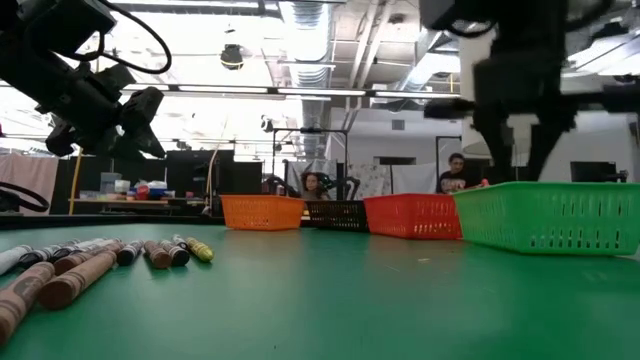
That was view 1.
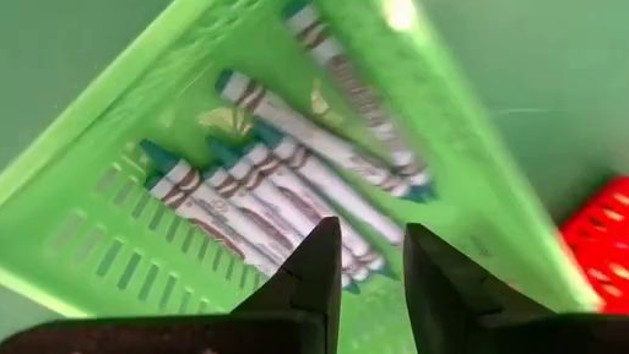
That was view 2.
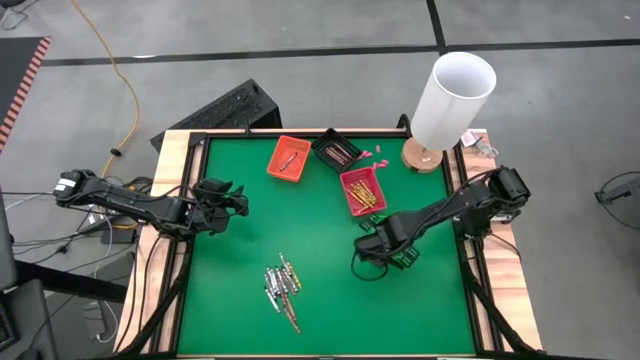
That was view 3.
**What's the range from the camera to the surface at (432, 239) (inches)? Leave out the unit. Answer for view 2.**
3.6

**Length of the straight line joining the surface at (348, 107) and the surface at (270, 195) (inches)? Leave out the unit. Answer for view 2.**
1.9

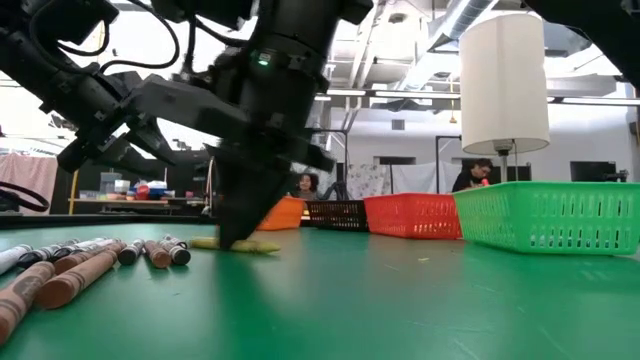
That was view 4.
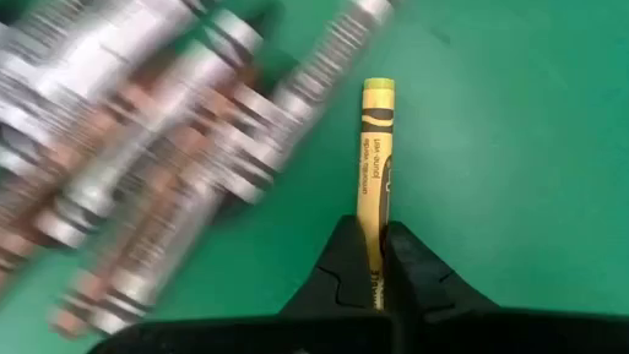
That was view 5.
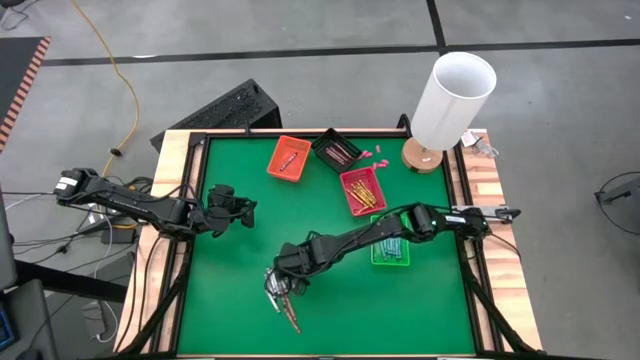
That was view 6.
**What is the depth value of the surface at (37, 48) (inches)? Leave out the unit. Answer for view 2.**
5.6

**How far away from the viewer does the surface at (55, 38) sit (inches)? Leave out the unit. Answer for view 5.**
4.3

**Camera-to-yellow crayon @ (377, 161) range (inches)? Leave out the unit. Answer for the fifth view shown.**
4.2

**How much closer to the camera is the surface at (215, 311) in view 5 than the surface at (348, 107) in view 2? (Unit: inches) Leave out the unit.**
1.4

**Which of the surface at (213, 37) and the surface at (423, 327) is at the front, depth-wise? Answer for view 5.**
surface at (423, 327)

